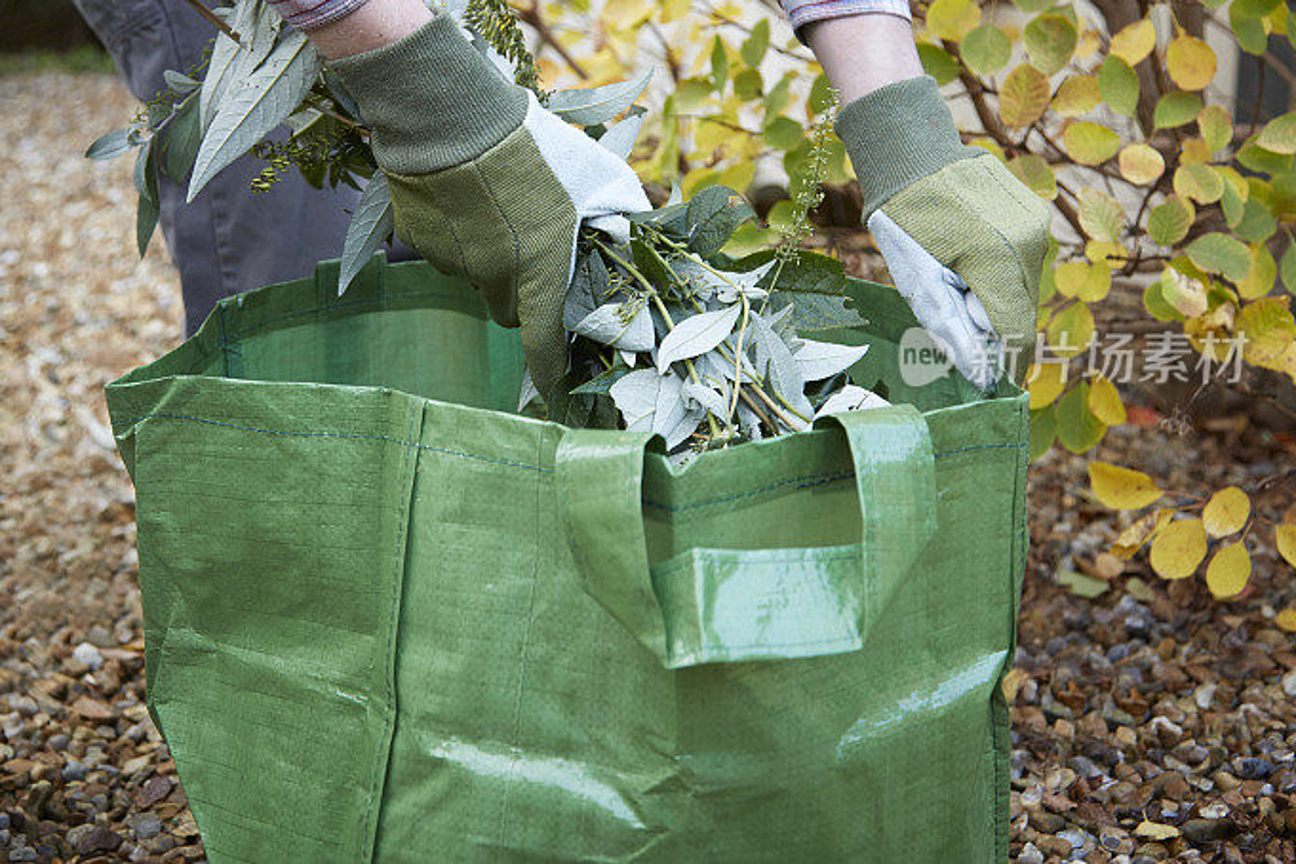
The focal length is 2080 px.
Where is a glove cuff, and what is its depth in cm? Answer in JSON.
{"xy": [431, 99], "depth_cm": 112.7}
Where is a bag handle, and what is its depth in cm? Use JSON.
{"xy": [750, 581], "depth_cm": 100.6}
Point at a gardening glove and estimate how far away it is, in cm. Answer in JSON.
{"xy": [488, 179], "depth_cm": 113.2}
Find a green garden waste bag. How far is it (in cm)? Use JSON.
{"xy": [566, 598], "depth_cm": 105.3}
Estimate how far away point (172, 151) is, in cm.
130.6
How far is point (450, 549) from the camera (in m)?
1.073
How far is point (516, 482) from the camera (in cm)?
105.5
